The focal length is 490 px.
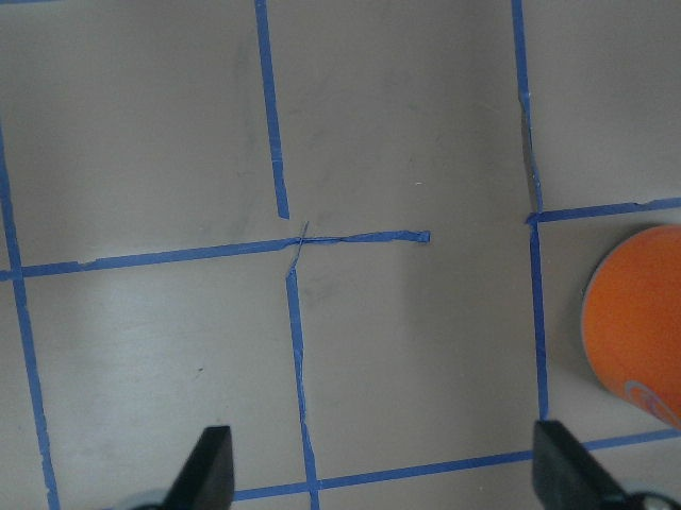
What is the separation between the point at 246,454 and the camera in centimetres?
46.6

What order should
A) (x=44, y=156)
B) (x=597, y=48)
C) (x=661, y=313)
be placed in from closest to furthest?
(x=661, y=313) → (x=44, y=156) → (x=597, y=48)

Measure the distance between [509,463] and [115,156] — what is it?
47.3 cm

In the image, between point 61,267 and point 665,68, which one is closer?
point 61,267

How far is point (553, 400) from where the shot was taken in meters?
0.485

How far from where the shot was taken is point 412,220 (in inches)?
18.26

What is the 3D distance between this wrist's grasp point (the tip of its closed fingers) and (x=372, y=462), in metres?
0.346

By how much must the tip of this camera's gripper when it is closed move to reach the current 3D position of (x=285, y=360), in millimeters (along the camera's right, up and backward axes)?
(-65, -40, -303)

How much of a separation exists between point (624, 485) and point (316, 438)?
0.316 meters

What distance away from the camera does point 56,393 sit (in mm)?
451

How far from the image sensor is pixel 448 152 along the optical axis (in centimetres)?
46.3

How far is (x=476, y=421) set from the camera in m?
0.480

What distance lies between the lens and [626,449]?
0.495 metres

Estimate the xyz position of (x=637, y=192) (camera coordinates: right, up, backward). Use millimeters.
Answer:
(288, 62, -479)

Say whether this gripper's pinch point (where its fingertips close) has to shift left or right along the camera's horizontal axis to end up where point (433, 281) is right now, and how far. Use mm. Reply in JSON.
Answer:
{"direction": "right", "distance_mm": 75}

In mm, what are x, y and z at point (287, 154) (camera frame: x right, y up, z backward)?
(-49, 94, -452)

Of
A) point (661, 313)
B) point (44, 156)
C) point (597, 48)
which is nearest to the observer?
point (661, 313)

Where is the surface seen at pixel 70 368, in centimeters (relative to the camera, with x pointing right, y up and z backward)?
(-24.8, -10.2, -45.0)

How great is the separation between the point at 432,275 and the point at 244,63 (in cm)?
26.0

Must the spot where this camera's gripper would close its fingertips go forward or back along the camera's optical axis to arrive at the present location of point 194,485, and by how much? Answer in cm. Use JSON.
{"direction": "back", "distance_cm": 4.7}

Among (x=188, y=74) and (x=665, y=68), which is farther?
(x=665, y=68)

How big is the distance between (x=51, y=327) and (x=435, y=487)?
0.391m

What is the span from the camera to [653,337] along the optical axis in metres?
0.375

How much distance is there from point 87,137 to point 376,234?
0.895 feet

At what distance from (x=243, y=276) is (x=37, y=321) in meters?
0.189

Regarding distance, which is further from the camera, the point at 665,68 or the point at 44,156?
the point at 665,68

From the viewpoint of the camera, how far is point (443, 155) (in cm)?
46.2
